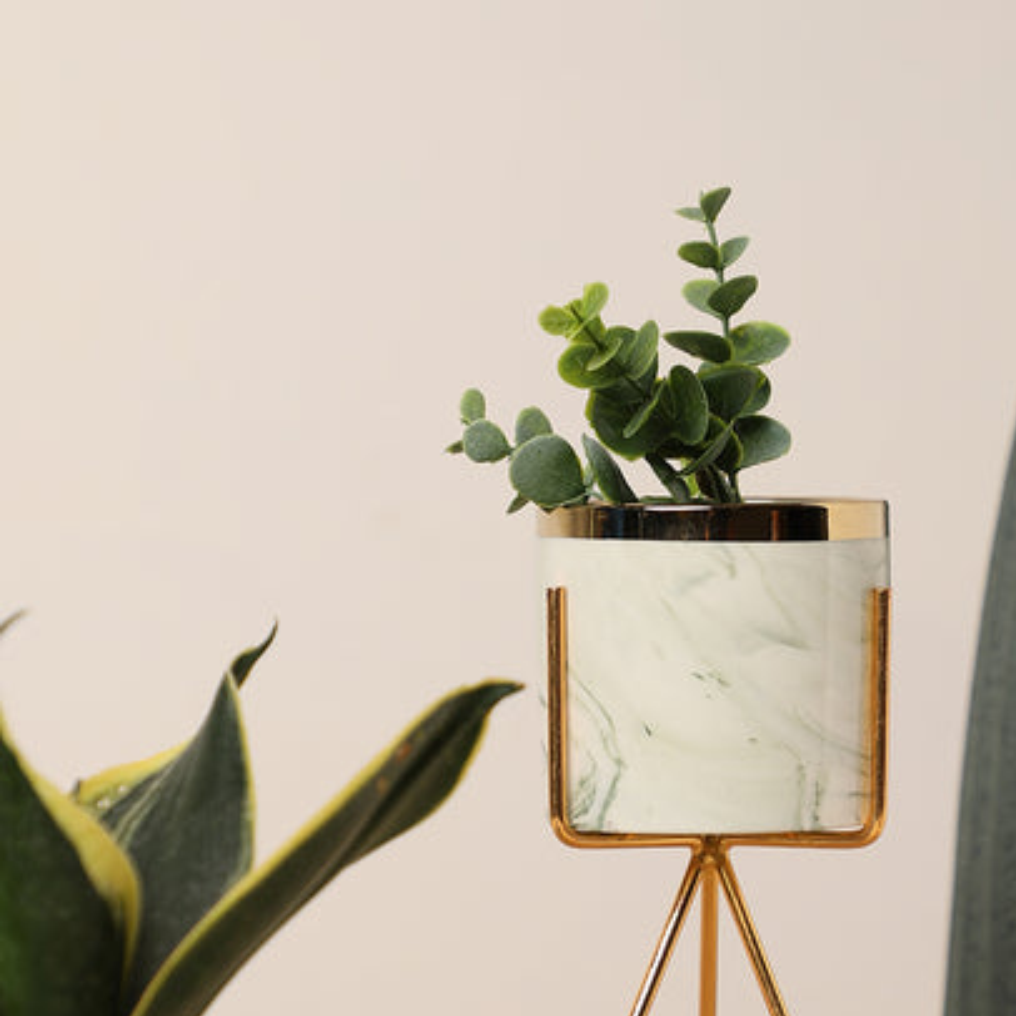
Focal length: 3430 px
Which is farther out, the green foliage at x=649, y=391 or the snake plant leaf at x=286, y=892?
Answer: the green foliage
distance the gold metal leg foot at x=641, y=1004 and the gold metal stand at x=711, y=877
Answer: approx. 3.9 centimeters
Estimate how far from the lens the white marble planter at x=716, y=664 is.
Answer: approx. 85.8 centimeters
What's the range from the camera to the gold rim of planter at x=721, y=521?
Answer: approx. 85.4 centimeters
